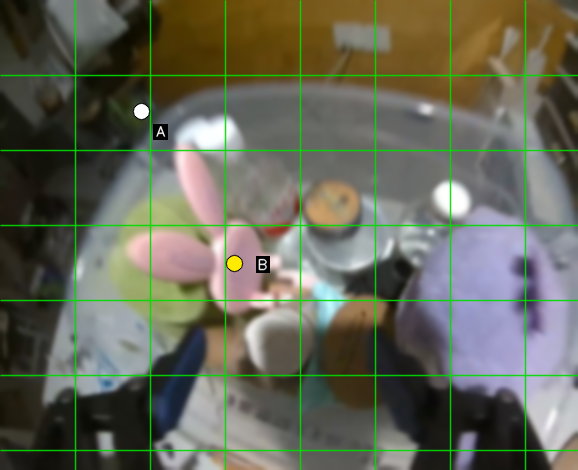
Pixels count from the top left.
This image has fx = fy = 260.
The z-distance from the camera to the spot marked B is 20.3 cm.
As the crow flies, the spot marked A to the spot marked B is 134.8 cm.
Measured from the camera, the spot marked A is 110.9 cm away.
